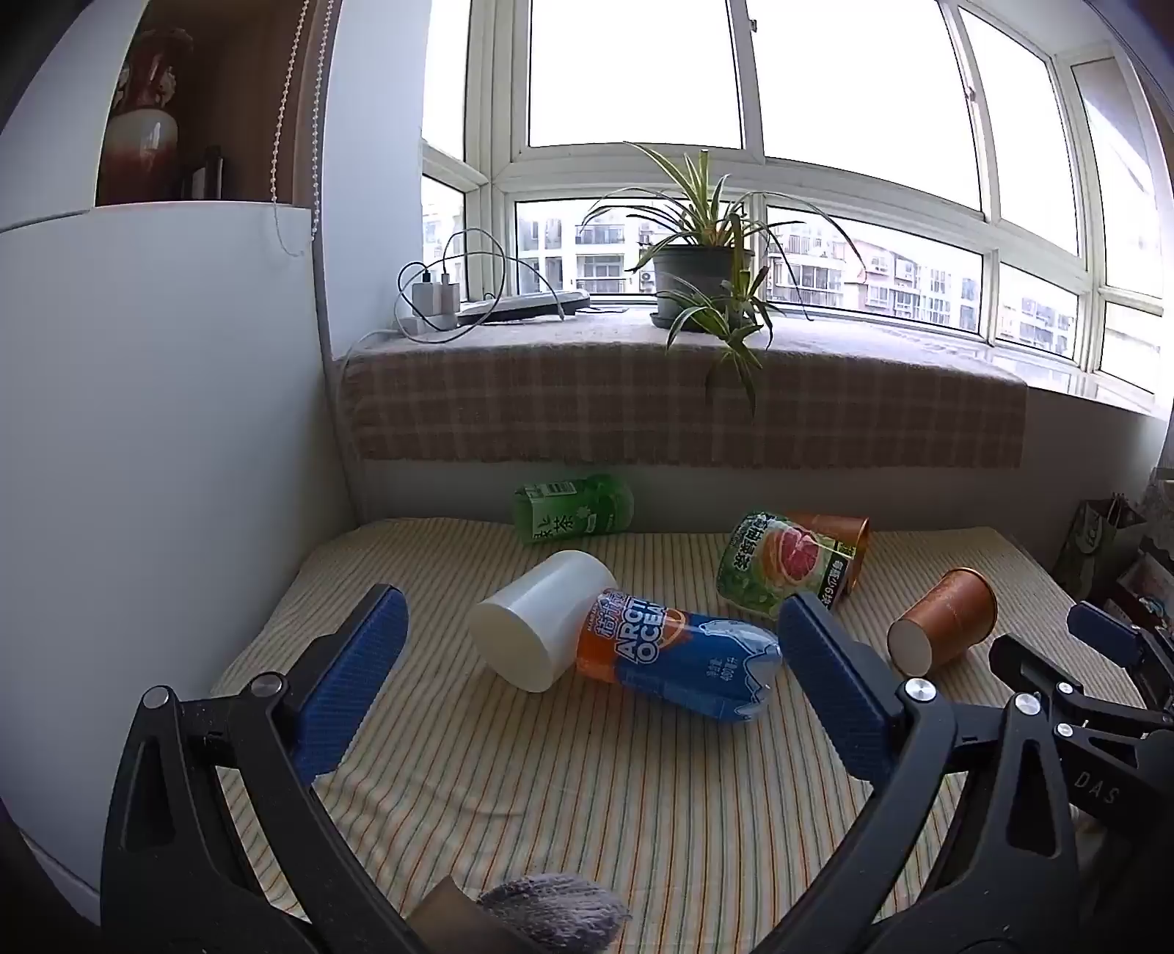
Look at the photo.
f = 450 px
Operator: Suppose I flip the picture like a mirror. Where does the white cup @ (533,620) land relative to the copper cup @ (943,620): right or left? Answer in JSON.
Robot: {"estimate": "right"}
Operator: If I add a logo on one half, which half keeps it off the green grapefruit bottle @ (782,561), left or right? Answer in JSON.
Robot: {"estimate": "left"}
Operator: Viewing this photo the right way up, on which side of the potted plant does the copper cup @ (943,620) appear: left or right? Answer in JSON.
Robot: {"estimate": "right"}
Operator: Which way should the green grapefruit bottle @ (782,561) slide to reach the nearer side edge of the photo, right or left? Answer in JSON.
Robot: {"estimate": "right"}
